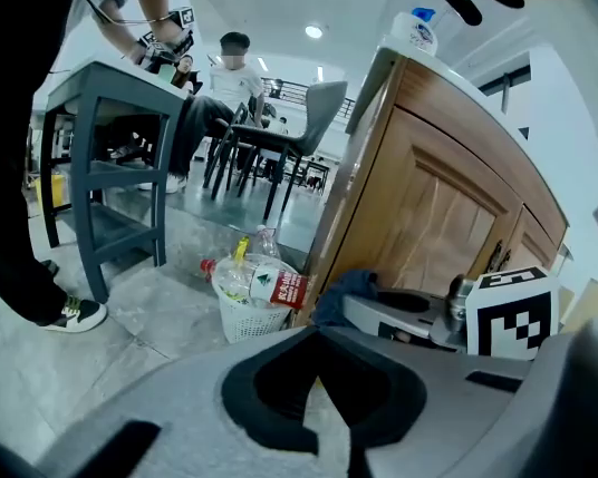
Estimate the distance from the camera to the cabinet door near <437, 216>.
Answer: Roughly 0.176 m.
Estimate the distance from the camera to the spot at <289, 235>.
Answer: Roughly 0.733 m.
Estimate the distance from the camera to the spot at <203, 210>.
Answer: Roughly 0.733 m.
